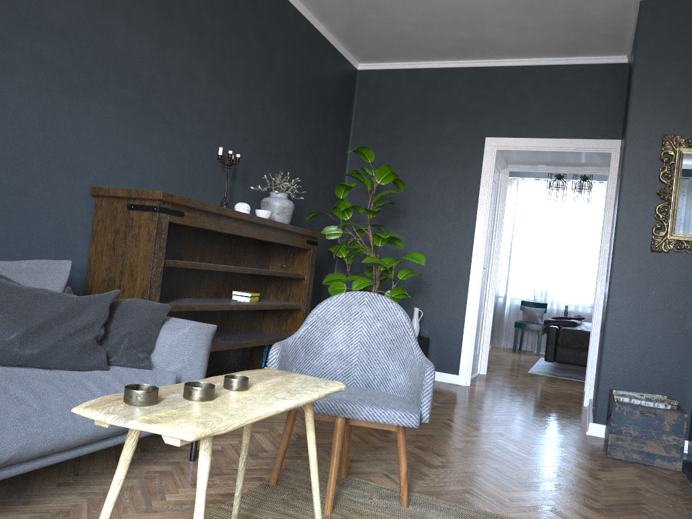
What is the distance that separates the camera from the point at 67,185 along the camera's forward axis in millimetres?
2913

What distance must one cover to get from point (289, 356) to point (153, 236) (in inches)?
39.3

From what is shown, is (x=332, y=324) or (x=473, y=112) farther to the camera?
(x=473, y=112)

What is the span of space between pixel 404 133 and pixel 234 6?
228 cm

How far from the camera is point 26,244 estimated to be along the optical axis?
2.74 m

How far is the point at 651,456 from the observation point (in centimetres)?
336

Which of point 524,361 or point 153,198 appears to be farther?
point 524,361

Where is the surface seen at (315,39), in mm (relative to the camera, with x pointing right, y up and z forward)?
(-264, 1968, 5138)

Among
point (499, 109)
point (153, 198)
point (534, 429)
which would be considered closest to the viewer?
point (153, 198)

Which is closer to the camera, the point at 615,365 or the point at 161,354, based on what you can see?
the point at 161,354

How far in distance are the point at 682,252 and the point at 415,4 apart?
8.62ft

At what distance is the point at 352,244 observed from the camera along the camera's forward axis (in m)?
4.87

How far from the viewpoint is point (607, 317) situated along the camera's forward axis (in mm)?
4021

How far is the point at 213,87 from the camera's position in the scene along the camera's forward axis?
3903 millimetres

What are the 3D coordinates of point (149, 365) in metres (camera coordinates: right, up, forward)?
(-0.78, -0.38, 2.37)

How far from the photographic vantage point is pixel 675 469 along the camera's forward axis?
10.9 ft

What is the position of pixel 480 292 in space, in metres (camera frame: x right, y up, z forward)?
(1.23, -0.21, 5.48)

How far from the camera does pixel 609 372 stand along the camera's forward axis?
4.00 m

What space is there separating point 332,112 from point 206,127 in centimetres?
199

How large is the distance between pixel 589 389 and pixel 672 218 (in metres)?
1.78

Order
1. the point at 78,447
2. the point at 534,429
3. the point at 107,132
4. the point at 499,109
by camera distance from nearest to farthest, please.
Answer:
the point at 78,447 → the point at 107,132 → the point at 534,429 → the point at 499,109

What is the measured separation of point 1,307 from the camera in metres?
2.06

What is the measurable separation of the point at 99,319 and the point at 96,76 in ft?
4.71
